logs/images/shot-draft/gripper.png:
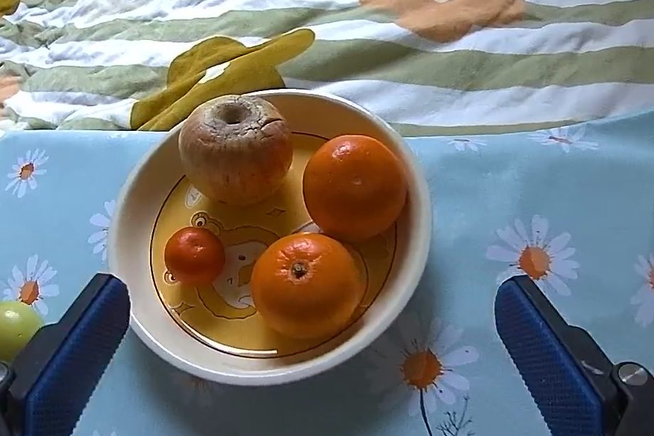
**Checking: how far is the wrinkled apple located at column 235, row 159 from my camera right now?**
24.6 cm

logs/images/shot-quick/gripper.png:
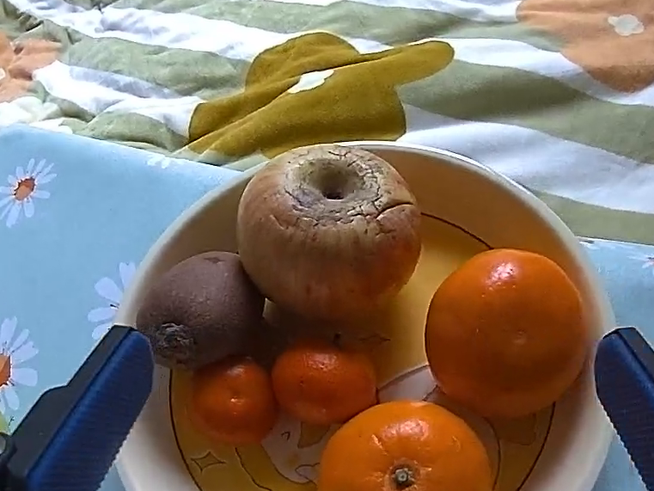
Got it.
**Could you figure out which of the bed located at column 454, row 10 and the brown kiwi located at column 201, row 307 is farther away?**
The bed

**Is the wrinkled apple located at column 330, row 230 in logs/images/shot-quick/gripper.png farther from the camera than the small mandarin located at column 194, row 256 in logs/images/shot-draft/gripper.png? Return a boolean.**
False

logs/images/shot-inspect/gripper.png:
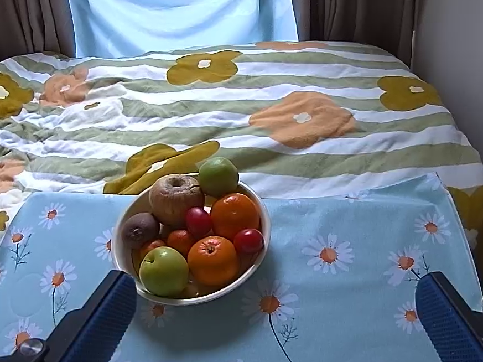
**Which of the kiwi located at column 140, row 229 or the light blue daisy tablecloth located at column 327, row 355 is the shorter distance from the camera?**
The light blue daisy tablecloth

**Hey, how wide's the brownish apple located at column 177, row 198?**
7.2 cm

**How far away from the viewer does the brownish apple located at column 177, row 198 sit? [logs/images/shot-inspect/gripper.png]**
39.7 cm

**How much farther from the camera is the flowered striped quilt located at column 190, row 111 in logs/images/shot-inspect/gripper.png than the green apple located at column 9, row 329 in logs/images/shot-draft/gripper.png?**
77.7 cm

